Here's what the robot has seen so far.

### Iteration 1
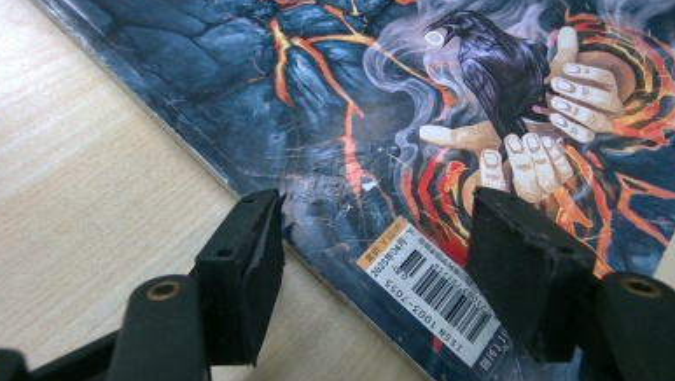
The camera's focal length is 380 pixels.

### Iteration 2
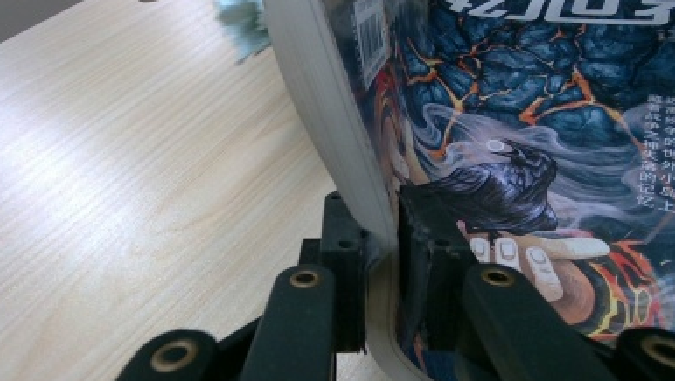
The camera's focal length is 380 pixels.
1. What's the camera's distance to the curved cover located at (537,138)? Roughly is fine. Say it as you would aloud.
Seventeen centimetres
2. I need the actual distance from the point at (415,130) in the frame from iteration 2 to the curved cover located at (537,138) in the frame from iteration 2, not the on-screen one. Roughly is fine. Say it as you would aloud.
Six centimetres
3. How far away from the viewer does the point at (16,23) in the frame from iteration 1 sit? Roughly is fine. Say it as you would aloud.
Fifteen centimetres
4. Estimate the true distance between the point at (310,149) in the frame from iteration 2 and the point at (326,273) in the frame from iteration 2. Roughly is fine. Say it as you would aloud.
Thirteen centimetres
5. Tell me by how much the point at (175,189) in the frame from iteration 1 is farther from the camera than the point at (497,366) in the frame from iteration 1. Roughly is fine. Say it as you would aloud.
Three centimetres
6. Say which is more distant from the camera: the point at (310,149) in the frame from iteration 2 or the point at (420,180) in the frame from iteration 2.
The point at (310,149) in the frame from iteration 2
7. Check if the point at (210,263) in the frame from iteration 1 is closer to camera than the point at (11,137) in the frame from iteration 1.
Yes
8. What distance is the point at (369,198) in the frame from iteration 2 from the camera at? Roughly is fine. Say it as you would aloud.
Eight centimetres
